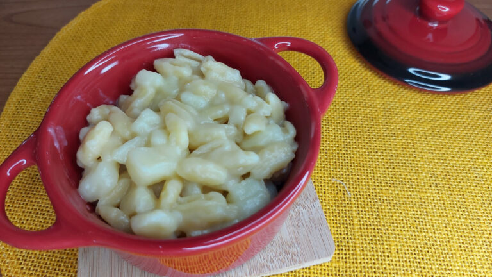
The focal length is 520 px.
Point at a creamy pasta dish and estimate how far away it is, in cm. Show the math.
Position in the image: (184, 149)
Opposite edges: (81, 183), (284, 118)
Apparent span = sqrt((284 - 81)^2 + (183 - 118)^2) = 213 px
Actual span ≈ 7.6 cm
Depth = focal length * actual span / apparent span = 520 * 7.6 / 213 = 18.6 cm
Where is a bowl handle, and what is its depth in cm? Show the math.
Position in the image: (314, 54)
Opposite edges: (282, 36), (334, 95)
Apparent span = sqrt((334 - 282)^2 + (95 - 36)^2) = 79 px
Actual span ≈ 3.2 cm
Depth = focal length * actual span / apparent span = 520 * 3.2 / 79 = 21.1 cm
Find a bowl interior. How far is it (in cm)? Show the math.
Position in the image: (143, 56)
Opposite edges: (43, 121), (295, 73)
Apparent span = sqrt((295 - 43)^2 + (121 - 73)^2) = 257 px
Actual span ≈ 10.0 cm
Depth = focal length * actual span / apparent span = 520 * 10.0 / 257 = 20.2 cm
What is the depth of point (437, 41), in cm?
27.8
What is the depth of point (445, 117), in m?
0.263
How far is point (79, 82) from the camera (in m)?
0.196
